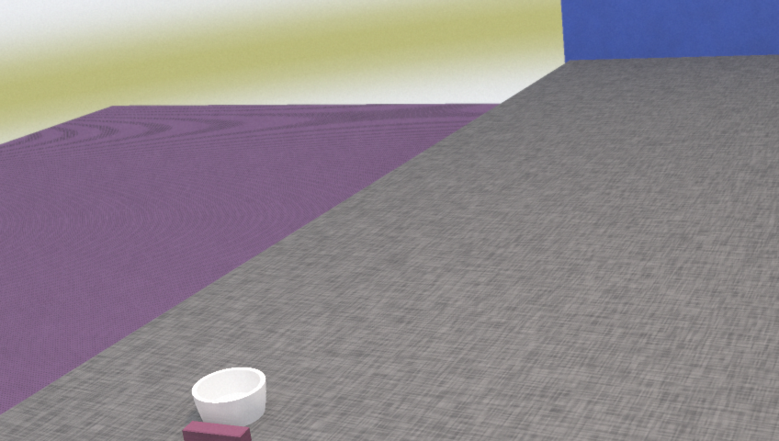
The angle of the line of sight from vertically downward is 72 deg.
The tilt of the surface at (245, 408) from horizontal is 81 deg.
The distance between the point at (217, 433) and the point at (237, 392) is 7.8 centimetres.
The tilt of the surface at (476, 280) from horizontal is 0 deg.
